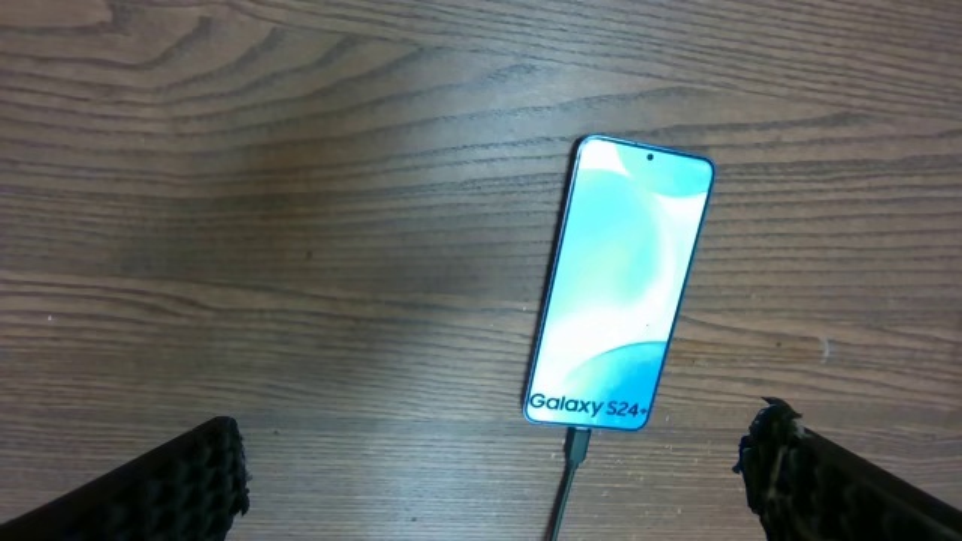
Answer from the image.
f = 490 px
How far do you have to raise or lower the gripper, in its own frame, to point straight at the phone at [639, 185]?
0.3 centimeters up
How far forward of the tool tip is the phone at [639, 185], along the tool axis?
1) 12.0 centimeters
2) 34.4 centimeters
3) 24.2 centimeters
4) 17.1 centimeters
4
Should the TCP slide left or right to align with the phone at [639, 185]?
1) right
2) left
1
